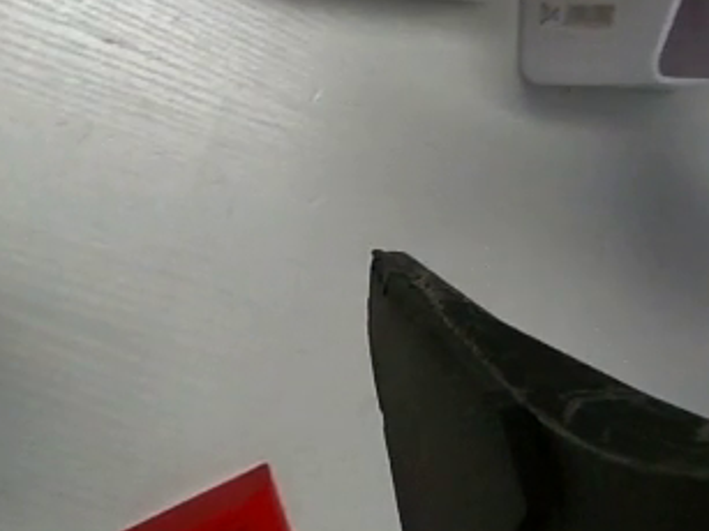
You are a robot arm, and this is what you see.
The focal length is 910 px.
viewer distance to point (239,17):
0.32 m
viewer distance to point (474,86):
0.37 m
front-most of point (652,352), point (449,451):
point (449,451)
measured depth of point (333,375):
0.36 m
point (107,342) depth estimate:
0.32 m
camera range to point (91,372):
0.32 m
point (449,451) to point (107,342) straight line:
0.23 m
